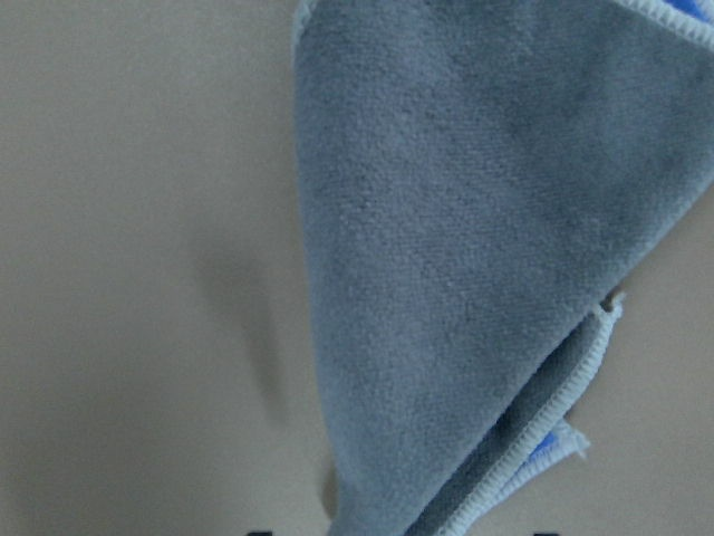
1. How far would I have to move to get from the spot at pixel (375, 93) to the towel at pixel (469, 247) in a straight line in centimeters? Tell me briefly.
Best guess: 5.6 cm.
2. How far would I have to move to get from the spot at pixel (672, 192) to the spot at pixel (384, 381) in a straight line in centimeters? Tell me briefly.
Best guess: 10.8 cm.
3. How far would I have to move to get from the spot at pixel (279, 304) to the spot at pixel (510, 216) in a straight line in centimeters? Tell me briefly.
Best guess: 8.5 cm.
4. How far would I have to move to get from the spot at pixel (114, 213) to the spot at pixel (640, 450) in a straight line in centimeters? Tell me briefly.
Best guess: 20.8 cm.
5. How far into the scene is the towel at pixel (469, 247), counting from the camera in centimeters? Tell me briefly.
16.5 cm, roughly.
